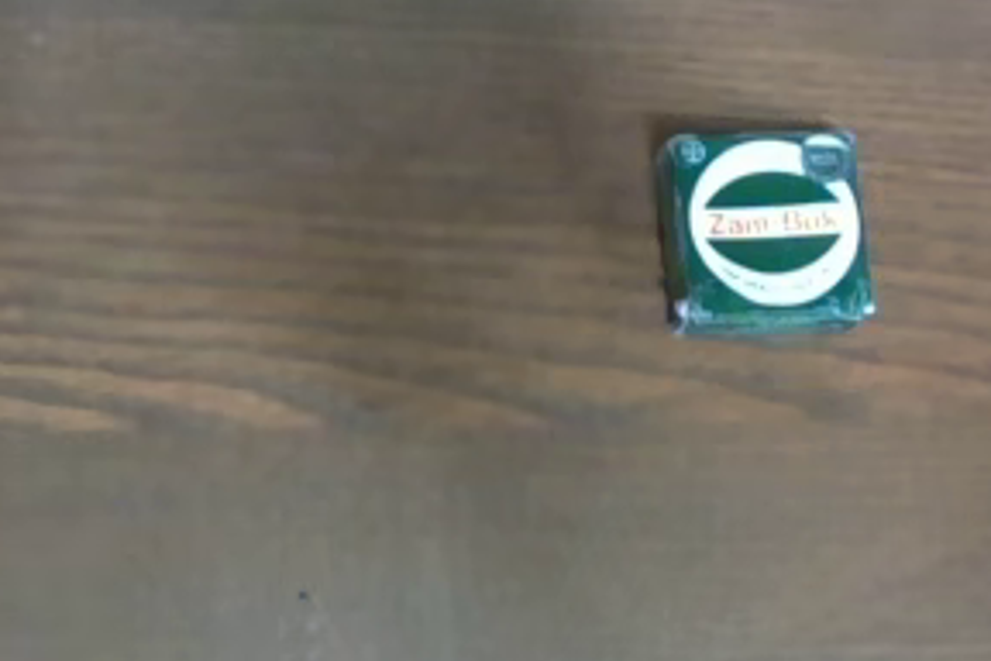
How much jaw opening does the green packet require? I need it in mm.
64 millimetres wide.
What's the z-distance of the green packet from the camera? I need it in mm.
Estimated at 362 millimetres.
